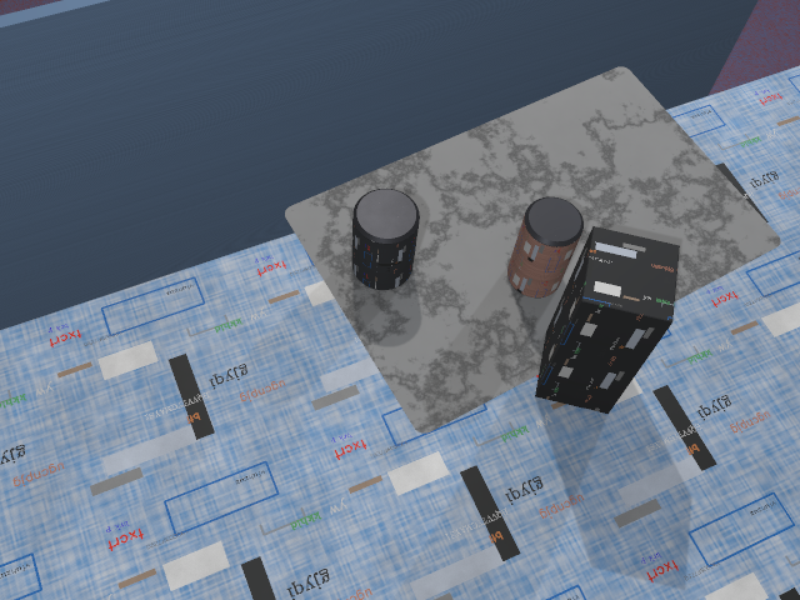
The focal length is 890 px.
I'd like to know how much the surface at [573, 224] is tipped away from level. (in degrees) 1°
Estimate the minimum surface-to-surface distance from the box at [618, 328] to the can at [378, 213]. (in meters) 0.174 meters
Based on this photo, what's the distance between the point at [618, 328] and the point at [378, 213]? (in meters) 0.297 meters
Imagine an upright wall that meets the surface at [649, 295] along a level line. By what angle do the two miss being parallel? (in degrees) 90°
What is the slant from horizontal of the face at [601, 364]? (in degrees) 90°
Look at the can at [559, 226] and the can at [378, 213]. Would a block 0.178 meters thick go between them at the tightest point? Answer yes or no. no
